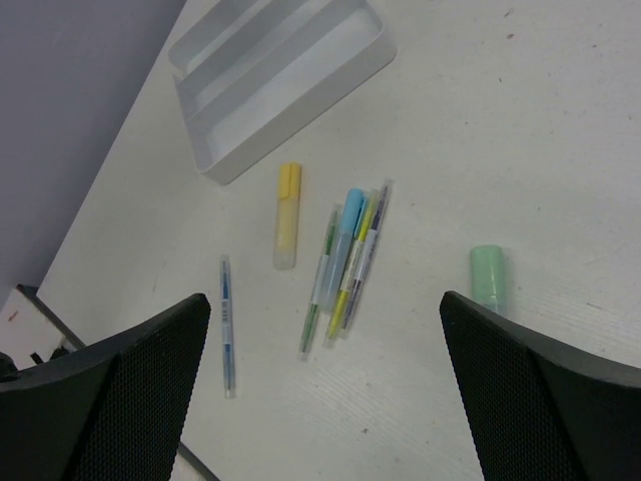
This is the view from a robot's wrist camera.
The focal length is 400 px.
Would you say the blue-capped marker at 339,246 or pixel 318,110 is farther from the camera?
Answer:
Pixel 318,110.
What's the distance to the yellow highlighter at 287,228 from the camera position?
Answer:
407 mm.
I want to know how far the pale green highlighter at 490,278 is from the camera.
Answer:
295 mm.
Along the viewing direction, how far away is pixel 329,311?
Answer:
365 mm.
is pixel 497,248 more distant from the lens than pixel 287,268
Answer:
No.
Quick one: pixel 186,58 or the separate blue pen at 227,323, which is farther out from the camera?
Answer:
Pixel 186,58.
How far away from the viewer does pixel 197,401 sit?
Answer:
408 mm.
